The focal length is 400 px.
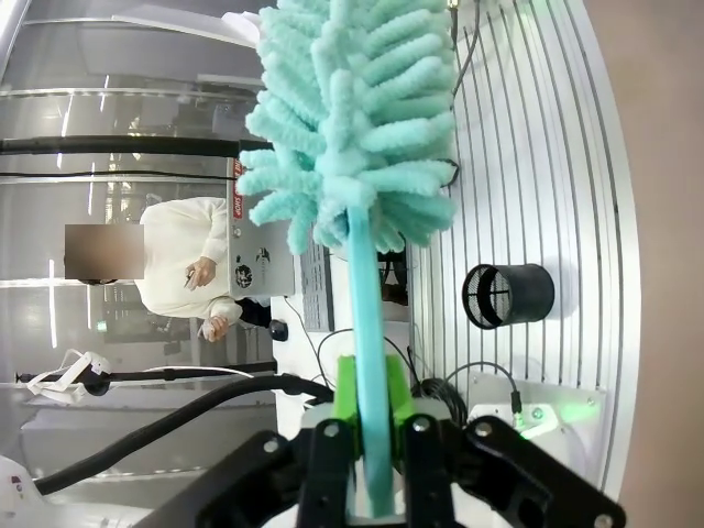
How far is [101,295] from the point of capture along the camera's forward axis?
81.15 inches

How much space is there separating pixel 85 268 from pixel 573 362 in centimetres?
138.6

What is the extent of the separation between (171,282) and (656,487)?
145.9cm

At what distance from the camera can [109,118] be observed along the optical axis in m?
2.143

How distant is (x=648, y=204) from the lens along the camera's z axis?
24.8 cm

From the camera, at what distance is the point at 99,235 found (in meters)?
1.164

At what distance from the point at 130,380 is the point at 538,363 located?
1.060 meters

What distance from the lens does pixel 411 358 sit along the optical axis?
75.4 centimetres

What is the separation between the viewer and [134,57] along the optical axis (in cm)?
225.9

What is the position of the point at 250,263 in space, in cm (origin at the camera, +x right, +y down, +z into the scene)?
(-23.9, -2.0, 90.3)

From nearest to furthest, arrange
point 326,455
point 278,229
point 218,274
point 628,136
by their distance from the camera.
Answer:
point 326,455
point 628,136
point 278,229
point 218,274

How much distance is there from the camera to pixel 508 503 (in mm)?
89

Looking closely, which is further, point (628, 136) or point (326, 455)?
point (628, 136)

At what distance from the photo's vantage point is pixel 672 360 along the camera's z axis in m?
0.228

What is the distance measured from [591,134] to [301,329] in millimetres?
778

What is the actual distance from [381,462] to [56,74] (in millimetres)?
3015

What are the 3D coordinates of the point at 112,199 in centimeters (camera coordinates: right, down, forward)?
(-145.8, -44.1, 207.4)

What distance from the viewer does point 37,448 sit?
5.489 feet

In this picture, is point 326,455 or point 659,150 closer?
point 326,455

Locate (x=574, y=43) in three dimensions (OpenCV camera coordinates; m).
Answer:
(0.303, -0.311, 0.415)

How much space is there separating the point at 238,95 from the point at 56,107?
1.354 meters

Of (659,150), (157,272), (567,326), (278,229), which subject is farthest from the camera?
(157,272)

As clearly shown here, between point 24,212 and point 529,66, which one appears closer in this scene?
point 529,66
